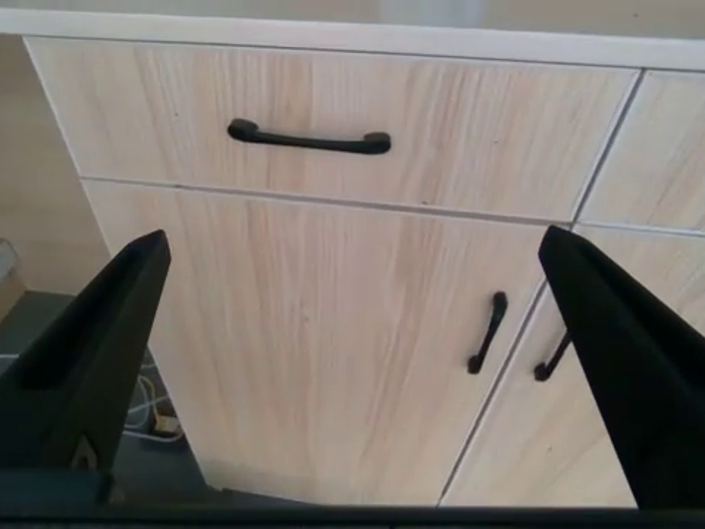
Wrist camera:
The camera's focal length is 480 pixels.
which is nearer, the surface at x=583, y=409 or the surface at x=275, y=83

The surface at x=275, y=83.

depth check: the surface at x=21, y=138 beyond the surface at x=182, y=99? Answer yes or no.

Yes.

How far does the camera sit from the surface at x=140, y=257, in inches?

4.2in.

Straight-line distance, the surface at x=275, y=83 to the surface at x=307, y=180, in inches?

3.3in.

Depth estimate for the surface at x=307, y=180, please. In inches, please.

15.3in.

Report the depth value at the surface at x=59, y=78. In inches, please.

13.1in.

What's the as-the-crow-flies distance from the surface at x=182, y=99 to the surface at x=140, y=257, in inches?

10.7in.

